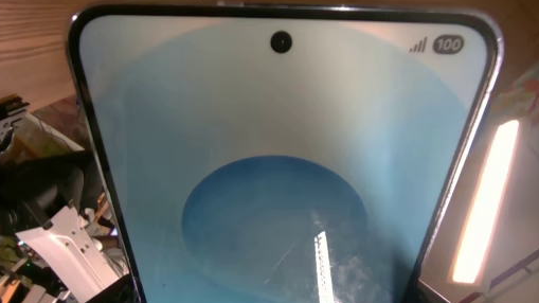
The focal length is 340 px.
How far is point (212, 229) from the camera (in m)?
0.074
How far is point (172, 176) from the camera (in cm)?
6.7
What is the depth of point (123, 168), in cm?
6.7
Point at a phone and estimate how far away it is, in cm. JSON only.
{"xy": [284, 116], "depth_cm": 6.0}
